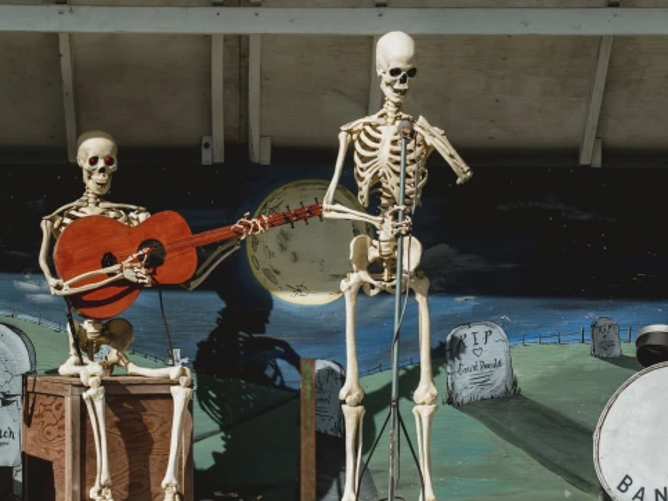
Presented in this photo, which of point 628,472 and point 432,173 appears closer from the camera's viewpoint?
point 628,472

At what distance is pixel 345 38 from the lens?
9.91m

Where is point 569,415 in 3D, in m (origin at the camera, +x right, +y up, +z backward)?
(1.38, -0.97, -10.38)

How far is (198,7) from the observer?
9.38m

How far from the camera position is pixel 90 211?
31.0 ft

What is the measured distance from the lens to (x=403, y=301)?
33.0 feet

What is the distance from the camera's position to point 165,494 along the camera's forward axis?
907 centimetres

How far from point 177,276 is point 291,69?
1488 mm

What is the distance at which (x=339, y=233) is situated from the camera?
10.4m

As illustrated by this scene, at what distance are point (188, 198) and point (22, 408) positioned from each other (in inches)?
65.5

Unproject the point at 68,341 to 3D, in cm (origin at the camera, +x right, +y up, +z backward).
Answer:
(-156, -53, -1036)

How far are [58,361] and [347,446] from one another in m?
2.22

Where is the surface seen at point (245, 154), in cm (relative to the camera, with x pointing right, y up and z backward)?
(-53, 57, -1049)

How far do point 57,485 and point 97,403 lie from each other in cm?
53

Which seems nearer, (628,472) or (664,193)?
(628,472)

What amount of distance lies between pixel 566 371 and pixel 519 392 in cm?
30

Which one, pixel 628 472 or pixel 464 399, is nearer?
pixel 628 472

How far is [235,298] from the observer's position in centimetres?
1038

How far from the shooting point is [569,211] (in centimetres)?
1051

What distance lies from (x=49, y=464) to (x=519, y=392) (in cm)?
284

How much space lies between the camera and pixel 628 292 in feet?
34.4
